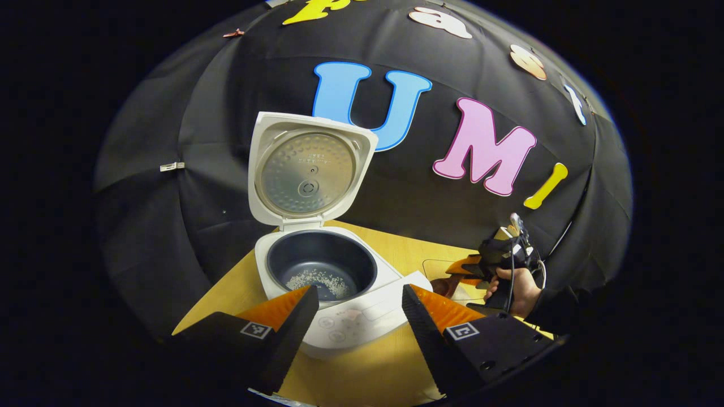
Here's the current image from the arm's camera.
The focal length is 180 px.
Is the distance from the camera to the surface at x=227, y=211 greater than the distance to the surface at x=380, y=118? True or false?
=> True
Say the depth of the surface at x=317, y=109. (Unit: millimeters)
=> 443 millimetres
Range to the surface at x=244, y=321? (Unit: millimeters)
=> 64 millimetres
Check which of the surface at x=249, y=236 and the surface at x=376, y=280 is farther from the camera.
=> The surface at x=249, y=236
Depth reading at the surface at x=386, y=188? (Unit: millimeters)
=> 595 millimetres
Give an estimate of the distance between the surface at x=380, y=118 and the surface at x=376, y=280. (Unit: millimeters)
=> 454 millimetres
What distance is there between the surface at x=244, y=321 and the surface at x=249, y=236? (Unit: millimeters)
=> 770 millimetres
